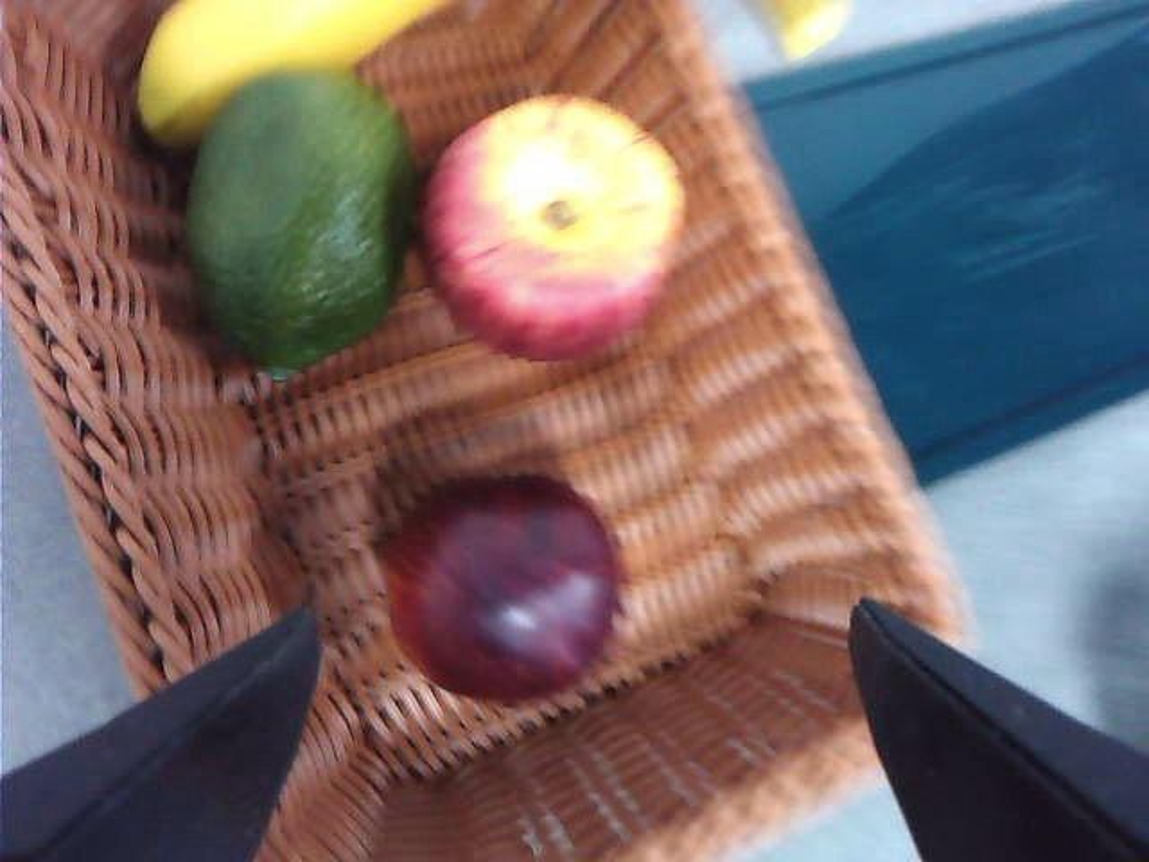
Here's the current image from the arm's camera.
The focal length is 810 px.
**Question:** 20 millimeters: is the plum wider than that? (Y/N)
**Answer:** Y

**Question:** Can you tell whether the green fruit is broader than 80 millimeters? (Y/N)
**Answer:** N

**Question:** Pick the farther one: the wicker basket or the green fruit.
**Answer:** the wicker basket

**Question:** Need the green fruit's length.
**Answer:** approx. 79 millimeters

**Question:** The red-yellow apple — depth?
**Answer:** approx. 208 millimeters

